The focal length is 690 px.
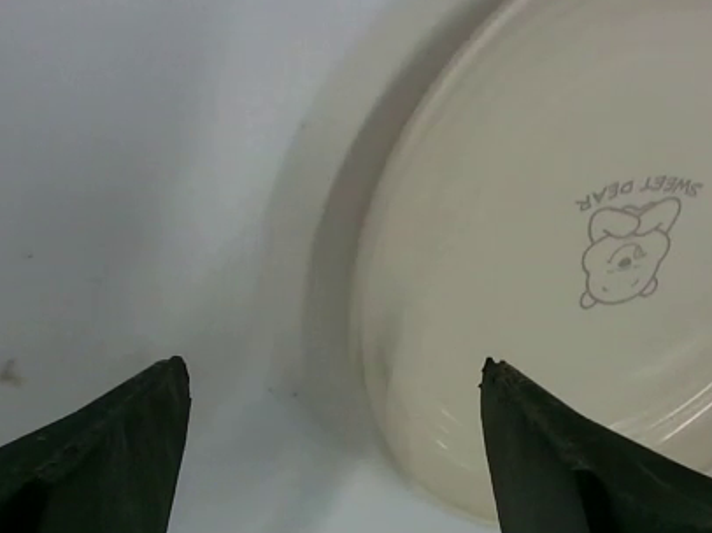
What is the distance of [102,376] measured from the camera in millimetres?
184

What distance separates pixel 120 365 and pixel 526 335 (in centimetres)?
12.4

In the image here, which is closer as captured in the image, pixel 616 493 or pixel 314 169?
pixel 616 493

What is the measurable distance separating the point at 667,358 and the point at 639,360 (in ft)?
0.041

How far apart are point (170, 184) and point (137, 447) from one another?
7.1 centimetres

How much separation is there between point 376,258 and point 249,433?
2.65 inches

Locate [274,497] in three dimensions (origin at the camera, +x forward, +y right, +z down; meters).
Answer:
(0.222, -0.027, 0.076)

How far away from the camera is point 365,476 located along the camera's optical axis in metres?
0.231

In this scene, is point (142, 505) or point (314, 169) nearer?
point (142, 505)

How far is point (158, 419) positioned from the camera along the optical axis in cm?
12.9

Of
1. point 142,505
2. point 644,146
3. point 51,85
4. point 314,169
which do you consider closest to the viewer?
point 142,505

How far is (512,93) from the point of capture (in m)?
0.183

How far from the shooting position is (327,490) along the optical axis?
0.228m

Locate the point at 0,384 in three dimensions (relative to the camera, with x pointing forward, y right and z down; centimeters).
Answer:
(17.6, -9.1, 3.1)

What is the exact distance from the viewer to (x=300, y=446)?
8.50 inches

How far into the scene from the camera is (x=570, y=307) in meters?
0.222

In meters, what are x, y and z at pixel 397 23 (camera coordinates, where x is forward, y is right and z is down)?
(0.166, 0.010, -0.058)

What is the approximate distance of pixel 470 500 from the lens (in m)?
0.221

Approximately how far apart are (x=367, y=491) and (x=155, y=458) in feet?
0.404

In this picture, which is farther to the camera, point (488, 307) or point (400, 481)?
point (400, 481)

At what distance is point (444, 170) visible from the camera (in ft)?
0.613

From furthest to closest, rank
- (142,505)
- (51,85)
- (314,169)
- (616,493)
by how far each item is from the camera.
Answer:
(314,169) > (51,85) > (142,505) > (616,493)

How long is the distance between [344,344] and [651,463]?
123 millimetres
